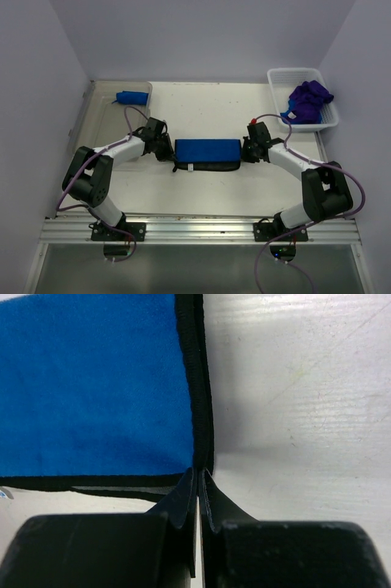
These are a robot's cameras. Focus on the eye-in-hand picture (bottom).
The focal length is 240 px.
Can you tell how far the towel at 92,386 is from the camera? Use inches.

6.5 in

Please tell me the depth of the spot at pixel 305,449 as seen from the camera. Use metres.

0.154 m

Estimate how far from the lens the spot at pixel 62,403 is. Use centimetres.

17.8 cm

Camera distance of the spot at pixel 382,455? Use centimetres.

14.3 cm

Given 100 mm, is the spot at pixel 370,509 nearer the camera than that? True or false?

false

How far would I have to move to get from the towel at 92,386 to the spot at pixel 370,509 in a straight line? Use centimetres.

20.7 cm

